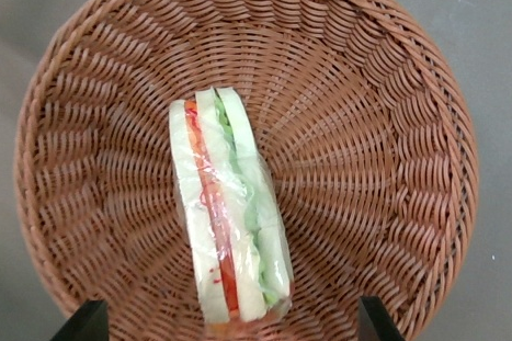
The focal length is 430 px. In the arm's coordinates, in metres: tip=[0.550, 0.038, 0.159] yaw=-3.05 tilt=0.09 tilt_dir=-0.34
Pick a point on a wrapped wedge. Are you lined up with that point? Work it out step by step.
Wrapped wedge: pixel (227, 209)
Going straight down, the gripper lands at: (245, 239)
Offset right in the image ≈ -0.011 m
Offset up in the image ≈ 0.012 m
Image right, in the arm's axes = (cos(yaw), sin(yaw)) = (cos(-3.05), sin(-3.05)) = (-0.996, -0.091)
Image up, in the arm's axes = (-sin(yaw), cos(yaw)) = (0.091, -0.996)
Move = offset right * image right + offset up * image up = -0.011 * (-0.996, -0.091) + 0.012 * (0.091, -0.996) = (0.012, -0.011) m
Goal = tip + move = (0.550, 0.038) + (0.012, -0.011) = (0.562, 0.027) m
Length of the move = sqrt(0.012^2 + (-0.011)^2) = 0.016 m
Lined up (within 0.02 m)? 0.016 < 0.02, so yes
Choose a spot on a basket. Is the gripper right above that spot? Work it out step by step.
Basket: pixel (368, 132)
Going straight down, the gripper lands at: (245, 239)
Offset right in the image ≈ 0.076 m
Offset up in the image ≈ 0.045 m
Image right, in the arm's axes = (cos(yaw), sin(yaw)) = (cos(-3.05), sin(-3.05)) = (-0.996, -0.091)
Image up, in the arm's axes = (-sin(yaw), cos(yaw)) = (0.091, -0.996)
Move = offset right * image right + offset up * image up = 0.076 * (-0.996, -0.091) + 0.045 * (0.091, -0.996) = (-0.072, -0.052) m
Goal = tip + move = (0.550, 0.038) + (-0.072, -0.052) = (0.478, -0.014) m
Length of the move = sqrt((-0.072)^2 + (-0.052)^2) = 0.089 m
Lined up (within 0.02 m)? 0.089 >= 0.02, so no
